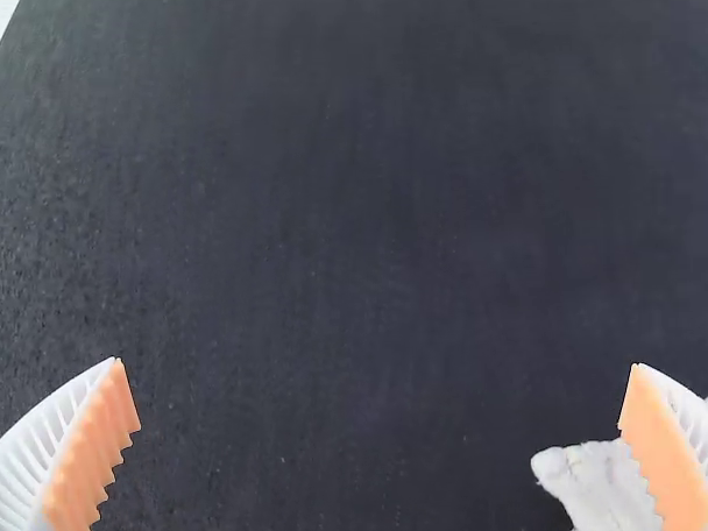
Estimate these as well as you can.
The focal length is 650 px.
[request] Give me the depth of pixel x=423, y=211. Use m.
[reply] 0.310 metres
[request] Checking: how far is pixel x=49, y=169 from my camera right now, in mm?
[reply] 327 millimetres
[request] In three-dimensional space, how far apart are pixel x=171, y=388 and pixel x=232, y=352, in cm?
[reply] 3.1 centimetres
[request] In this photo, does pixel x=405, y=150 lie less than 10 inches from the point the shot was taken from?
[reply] No
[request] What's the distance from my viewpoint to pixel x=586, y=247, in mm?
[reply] 299 millimetres
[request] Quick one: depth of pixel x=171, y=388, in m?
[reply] 0.257 metres
